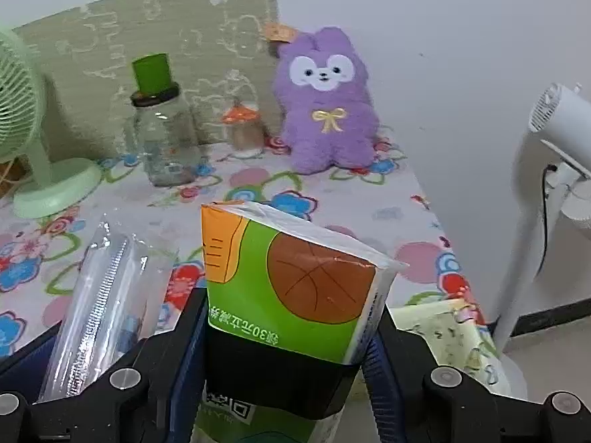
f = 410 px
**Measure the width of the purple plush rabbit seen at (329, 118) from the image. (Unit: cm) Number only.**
12.3

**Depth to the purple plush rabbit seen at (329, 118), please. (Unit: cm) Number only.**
54.7

